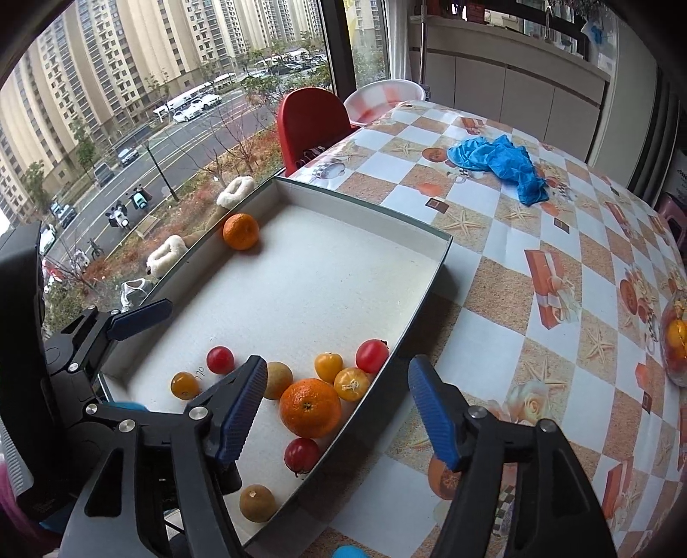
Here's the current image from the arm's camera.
farther item, the spot at (233, 304) vs the large dimpled orange mandarin at (311, 407) - The spot at (233, 304)
3D distance between the spot at (278, 199) and the large dimpled orange mandarin at (311, 407) - 23.8 centimetres
direct distance the spot at (384, 226)–the spot at (233, 304) - 15.6 centimetres
depth order the spot at (416, 472) vs the spot at (384, 226) - farther - The spot at (384, 226)
real distance the spot at (302, 516) to the spot at (369, 213) - 25.4 centimetres
